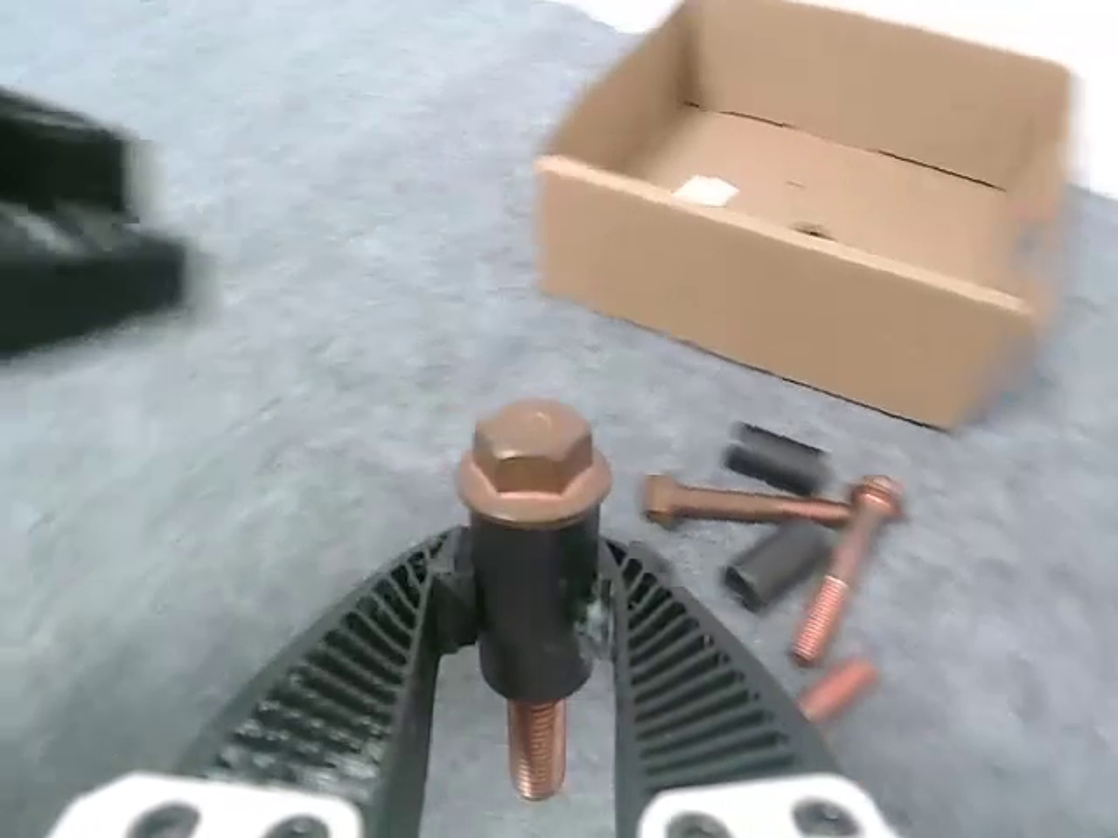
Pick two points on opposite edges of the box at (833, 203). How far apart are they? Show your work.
True span ≈ 19.9 cm
Endpoints: (555, 134), (1058, 260)
Span in pixels = √((1058 - 555)² + (260 - 134)²) = 519 px
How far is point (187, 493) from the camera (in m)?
0.291
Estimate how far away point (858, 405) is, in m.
0.326
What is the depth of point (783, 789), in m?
0.075
